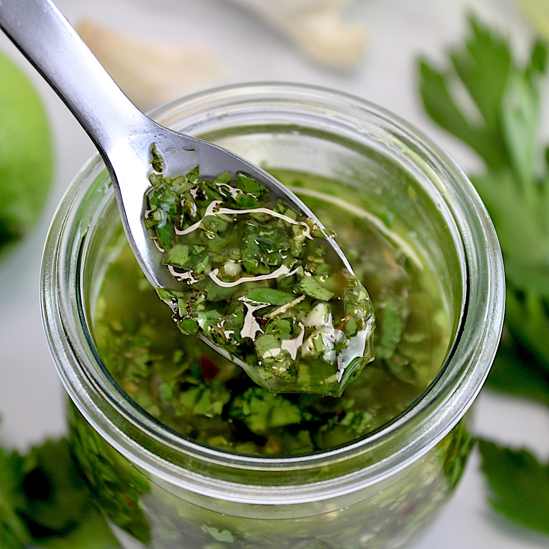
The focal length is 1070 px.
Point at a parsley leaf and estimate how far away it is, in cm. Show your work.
Location: (265, 410)
Endpoints: (231, 406), (311, 417)
Apparent size = sqrt((311 - 231)^2 + (417 - 406)^2) = 81 px
Actual size: about 1.3 cm
Distance from the camera = focal length * actual size / apparent size = 1070 * 1.3 / 81 = 17.2 cm
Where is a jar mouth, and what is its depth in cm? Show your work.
Location: (357, 451)
Endpoints: (54, 352), (499, 260)
Apparent size = sqrt((499 - 54)^2 + (352 - 260)^2) = 454 px
Actual size: about 6.7 cm
Distance from the camera = focal length * actual size / apparent size = 1070 * 6.7 / 454 = 15.8 cm
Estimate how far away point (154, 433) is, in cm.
14.9
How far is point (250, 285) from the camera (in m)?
0.163
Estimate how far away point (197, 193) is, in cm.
17.0
